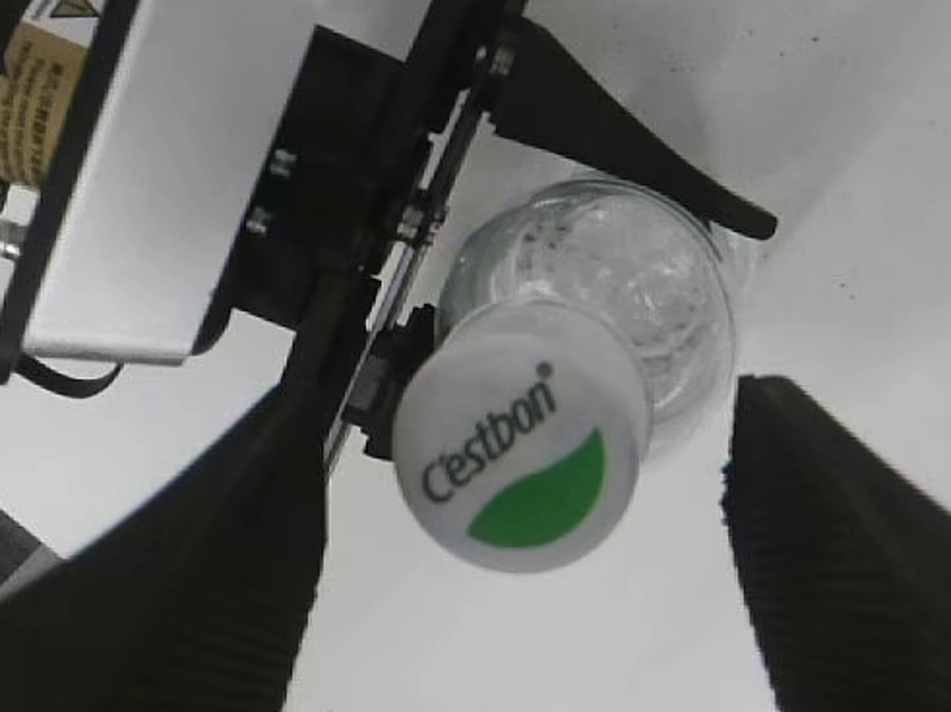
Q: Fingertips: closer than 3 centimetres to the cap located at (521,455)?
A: yes
